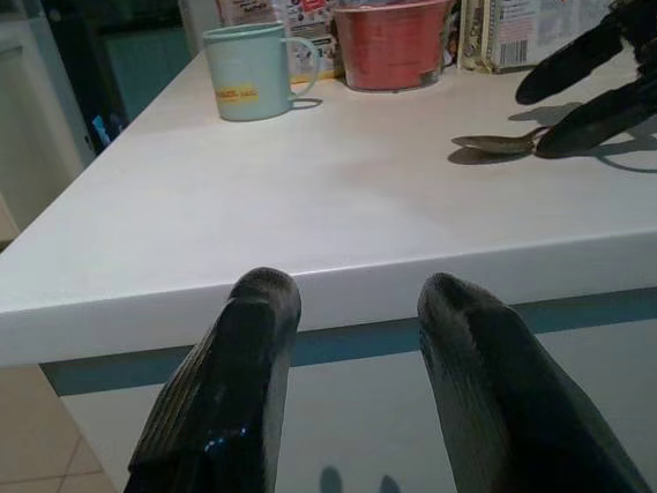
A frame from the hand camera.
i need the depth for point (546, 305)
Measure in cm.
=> 25.4
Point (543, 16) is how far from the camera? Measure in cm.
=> 49.7
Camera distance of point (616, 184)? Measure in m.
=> 0.265
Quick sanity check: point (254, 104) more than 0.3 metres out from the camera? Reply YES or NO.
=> YES
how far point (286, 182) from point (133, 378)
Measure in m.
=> 0.154
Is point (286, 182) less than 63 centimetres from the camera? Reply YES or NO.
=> YES
